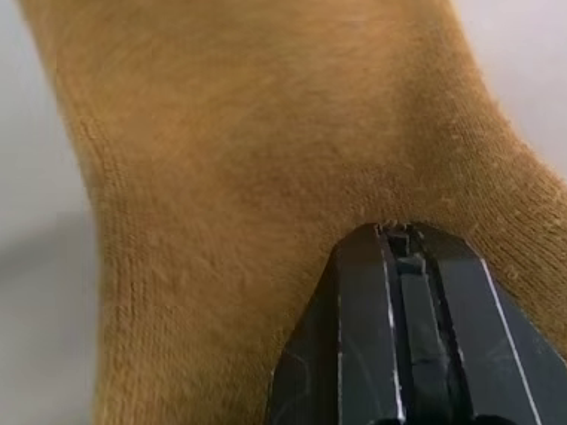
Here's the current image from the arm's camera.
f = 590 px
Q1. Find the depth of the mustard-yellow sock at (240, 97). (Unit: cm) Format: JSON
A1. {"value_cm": 9.8}

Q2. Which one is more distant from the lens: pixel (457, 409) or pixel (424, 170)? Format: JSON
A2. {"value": "pixel (424, 170)"}

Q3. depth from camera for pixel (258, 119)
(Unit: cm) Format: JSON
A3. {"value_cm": 9.8}

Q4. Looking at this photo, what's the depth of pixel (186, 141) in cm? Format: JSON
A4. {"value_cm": 9.3}

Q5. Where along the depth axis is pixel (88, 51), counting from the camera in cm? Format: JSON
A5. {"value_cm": 9.6}

